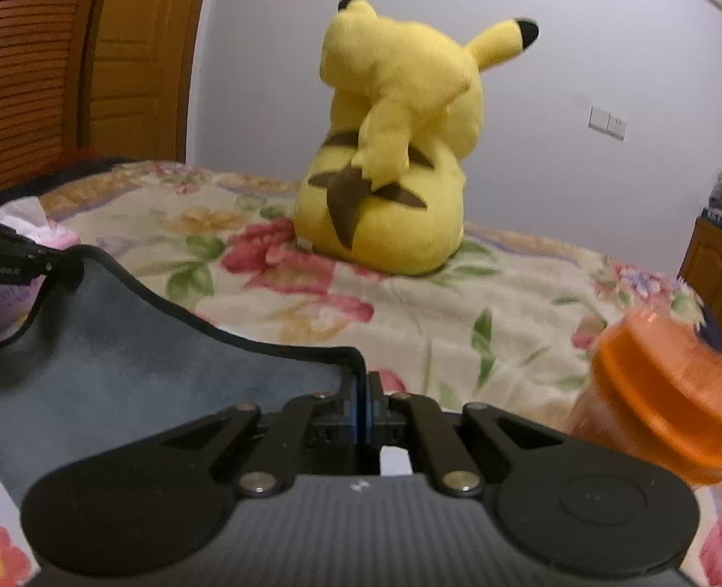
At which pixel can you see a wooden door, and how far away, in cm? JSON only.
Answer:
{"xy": [126, 71], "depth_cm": 98.5}

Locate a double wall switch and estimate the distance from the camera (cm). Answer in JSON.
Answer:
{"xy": [607, 122], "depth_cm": 96.9}

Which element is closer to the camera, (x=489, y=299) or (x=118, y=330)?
(x=118, y=330)

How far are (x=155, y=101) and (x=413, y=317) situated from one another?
5.327ft

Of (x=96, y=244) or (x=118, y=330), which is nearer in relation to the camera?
(x=118, y=330)

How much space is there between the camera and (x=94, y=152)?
2.037 ft

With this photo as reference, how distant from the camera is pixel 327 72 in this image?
0.36m

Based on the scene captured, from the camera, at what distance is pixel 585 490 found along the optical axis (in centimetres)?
4.5

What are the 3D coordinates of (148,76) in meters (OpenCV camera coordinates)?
(-0.960, -0.989, 1.119)

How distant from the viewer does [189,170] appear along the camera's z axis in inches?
28.81

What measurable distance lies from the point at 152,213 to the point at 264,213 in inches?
8.09

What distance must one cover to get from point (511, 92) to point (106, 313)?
137.9 cm

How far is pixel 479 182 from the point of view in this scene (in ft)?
4.14

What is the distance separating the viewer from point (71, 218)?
16.78 inches

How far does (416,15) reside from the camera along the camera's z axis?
1.02 meters

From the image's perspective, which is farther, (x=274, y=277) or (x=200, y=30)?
(x=200, y=30)

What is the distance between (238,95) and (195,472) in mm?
1730

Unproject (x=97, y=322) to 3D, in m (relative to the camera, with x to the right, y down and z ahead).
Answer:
(-0.184, 0.019, 0.190)

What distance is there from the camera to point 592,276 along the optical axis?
0.53 m
